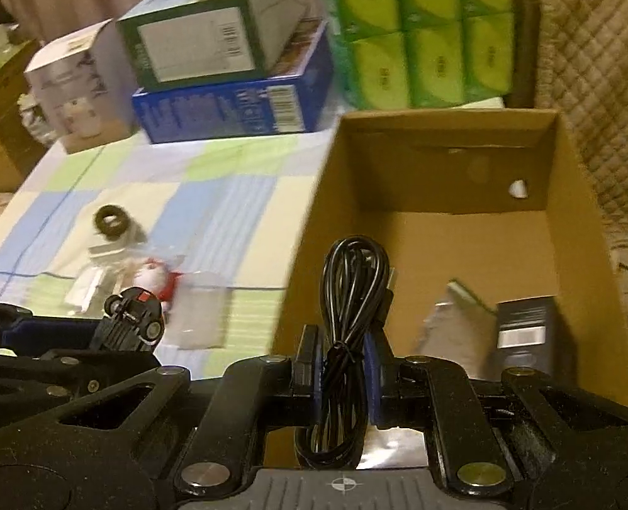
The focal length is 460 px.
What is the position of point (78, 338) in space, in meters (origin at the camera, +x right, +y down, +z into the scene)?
(-0.103, 0.037, 0.186)

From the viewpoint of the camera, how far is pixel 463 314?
0.360 meters

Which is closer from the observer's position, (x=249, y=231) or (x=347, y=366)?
(x=347, y=366)

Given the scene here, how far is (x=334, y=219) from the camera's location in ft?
1.334

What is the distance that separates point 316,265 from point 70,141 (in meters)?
0.604

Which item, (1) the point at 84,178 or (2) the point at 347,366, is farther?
(1) the point at 84,178

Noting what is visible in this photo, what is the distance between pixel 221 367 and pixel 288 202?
221 millimetres

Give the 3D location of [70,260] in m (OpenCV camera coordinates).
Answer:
(-0.323, 0.011, 0.566)

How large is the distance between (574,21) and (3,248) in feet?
3.040

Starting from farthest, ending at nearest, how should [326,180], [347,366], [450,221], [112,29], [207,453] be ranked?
[112,29], [450,221], [326,180], [347,366], [207,453]

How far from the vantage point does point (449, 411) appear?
7.4 cm

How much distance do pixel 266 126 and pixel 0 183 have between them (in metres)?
1.114

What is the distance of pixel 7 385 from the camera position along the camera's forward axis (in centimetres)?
11.5

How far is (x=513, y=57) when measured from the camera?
0.586 m

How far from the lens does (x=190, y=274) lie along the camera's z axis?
510 mm

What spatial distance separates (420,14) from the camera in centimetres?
52.1

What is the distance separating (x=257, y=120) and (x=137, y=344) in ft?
1.670

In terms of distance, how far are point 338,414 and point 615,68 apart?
721mm

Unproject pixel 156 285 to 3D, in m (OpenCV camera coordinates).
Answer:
(-0.161, 0.032, 0.464)

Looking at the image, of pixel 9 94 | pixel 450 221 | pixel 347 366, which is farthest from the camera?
pixel 9 94

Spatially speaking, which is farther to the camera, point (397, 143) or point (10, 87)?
point (10, 87)

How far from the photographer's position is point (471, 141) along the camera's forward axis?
415 millimetres

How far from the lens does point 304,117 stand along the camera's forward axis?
623 mm
